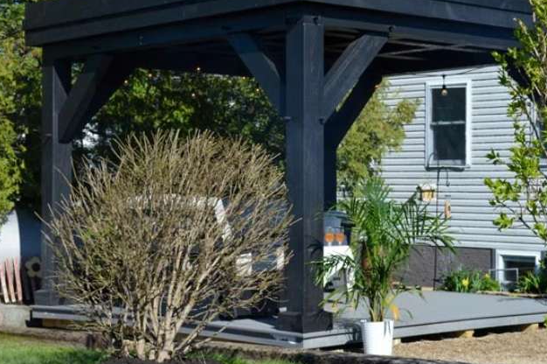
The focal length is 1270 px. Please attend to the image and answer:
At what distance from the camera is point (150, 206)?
8962 mm

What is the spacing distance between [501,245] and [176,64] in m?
6.82

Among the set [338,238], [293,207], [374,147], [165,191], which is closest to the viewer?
[165,191]

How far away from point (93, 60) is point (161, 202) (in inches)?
204

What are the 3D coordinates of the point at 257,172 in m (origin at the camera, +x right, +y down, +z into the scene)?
(-0.12, -0.07, 9.49)

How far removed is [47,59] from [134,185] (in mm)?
5606

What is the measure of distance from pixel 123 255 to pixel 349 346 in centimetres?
329

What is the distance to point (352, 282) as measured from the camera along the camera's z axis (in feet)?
37.2

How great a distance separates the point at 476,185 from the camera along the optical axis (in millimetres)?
20083

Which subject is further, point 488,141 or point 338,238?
point 488,141

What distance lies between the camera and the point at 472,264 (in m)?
20.1

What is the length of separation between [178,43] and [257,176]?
143 inches

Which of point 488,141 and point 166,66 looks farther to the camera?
point 488,141

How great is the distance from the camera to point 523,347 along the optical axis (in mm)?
12329

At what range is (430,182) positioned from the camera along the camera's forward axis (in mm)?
20737

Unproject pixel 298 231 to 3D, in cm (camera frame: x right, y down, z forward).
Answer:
(21, 42, 1082)

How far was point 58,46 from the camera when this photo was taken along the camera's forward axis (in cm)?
1417

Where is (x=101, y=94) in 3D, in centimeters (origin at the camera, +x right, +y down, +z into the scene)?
(-188, -95, 1395)

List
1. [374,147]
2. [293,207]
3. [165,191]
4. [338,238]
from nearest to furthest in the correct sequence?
[165,191] → [293,207] → [338,238] → [374,147]

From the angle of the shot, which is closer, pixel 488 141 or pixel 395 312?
pixel 395 312

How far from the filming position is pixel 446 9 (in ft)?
39.8

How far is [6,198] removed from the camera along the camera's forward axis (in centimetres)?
1559

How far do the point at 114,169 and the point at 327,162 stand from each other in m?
2.74
